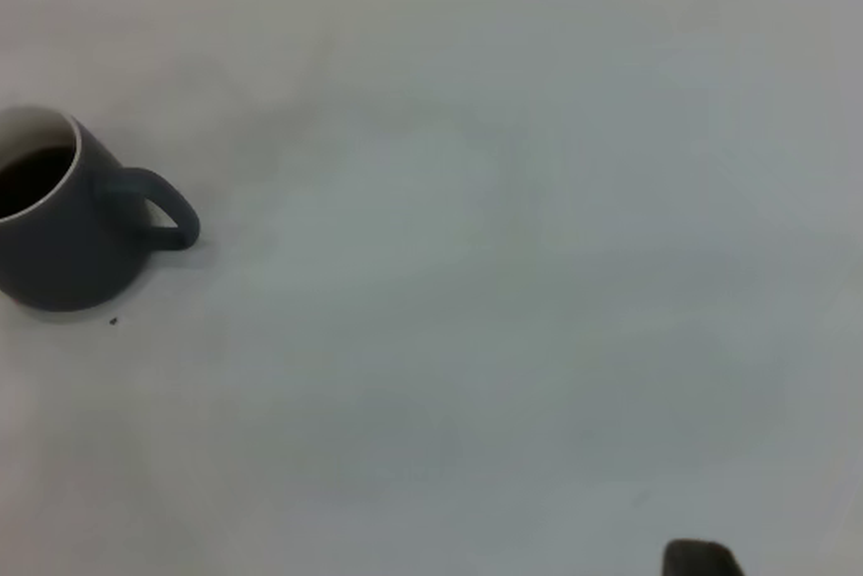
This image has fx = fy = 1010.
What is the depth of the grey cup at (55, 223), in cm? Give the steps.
Real size ≈ 9.5 cm
Endpoints: (7, 295), (105, 149)
Apparent size = √((105 − 7)² + (295 − 149)²) = 176 px
Distance from the camera = focal length × real size / apparent size = 1010 × 9.5 / 176 = 54.5 cm
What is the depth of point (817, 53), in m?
0.620
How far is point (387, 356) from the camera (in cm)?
54.2
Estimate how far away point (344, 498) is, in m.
0.503
